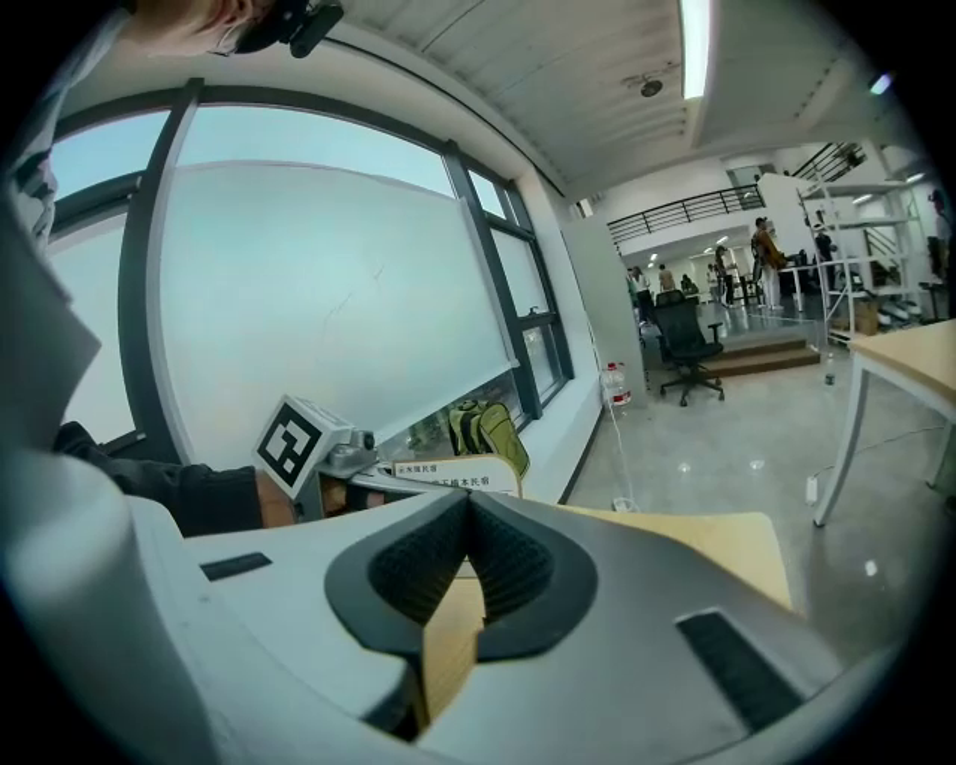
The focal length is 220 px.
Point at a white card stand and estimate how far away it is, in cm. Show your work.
Position in the image: (463, 472)
Edge pixels: (407, 460), (520, 478)
Apparent span = √((520 − 407)² + (478 − 460)²) = 114 px
Physical span ≈ 10.1 cm
Depth = focal length × physical span ÷ apparent span = 220 × 10.1 ÷ 114 = 19.5 cm
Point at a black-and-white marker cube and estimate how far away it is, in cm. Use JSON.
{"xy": [292, 444], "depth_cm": 15.1}
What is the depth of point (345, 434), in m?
0.191
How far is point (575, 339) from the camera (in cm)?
205.0
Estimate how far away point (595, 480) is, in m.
1.236
